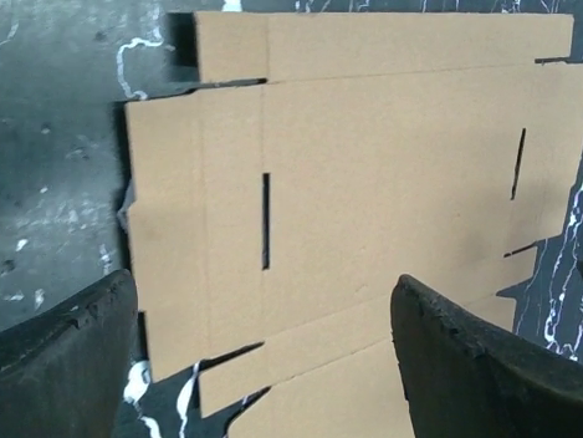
Input: Distance between pixel column 76, row 419 and pixel column 198, row 388 please
Give it in mm.
Output: 170 millimetres
Input: Let me check the distance from pixel column 363, row 436 to pixel column 40, row 79. Give it in mm.
Output: 286 millimetres
Input: Would pixel column 198, row 388 be farther from the viewpoint than pixel column 40, row 79? Reply YES or NO.
Output: YES
Input: Estimate how far from the lens pixel column 76, row 419 is. Give it in mm.
Output: 100 millimetres
Input: Pixel column 363, row 436 vs pixel column 241, row 192: how much deeper into the scene is the first, in mm?
Output: 106 millimetres
Input: How far into the scene is pixel column 41, row 285, counting from the camera, in mm?
Output: 206 millimetres
